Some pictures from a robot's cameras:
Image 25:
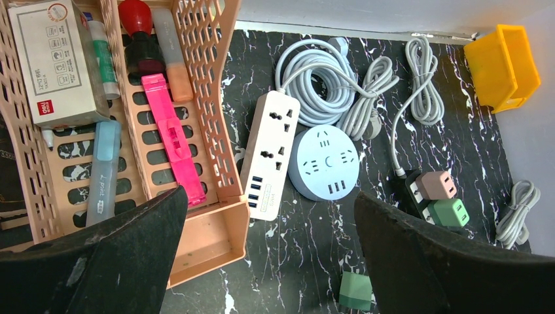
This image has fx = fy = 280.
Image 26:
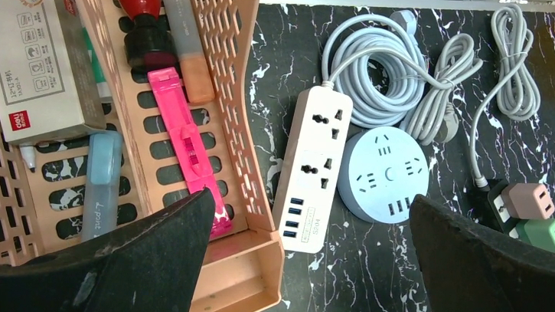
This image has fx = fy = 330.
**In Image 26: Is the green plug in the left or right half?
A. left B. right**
B. right

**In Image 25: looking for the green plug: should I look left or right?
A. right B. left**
A. right

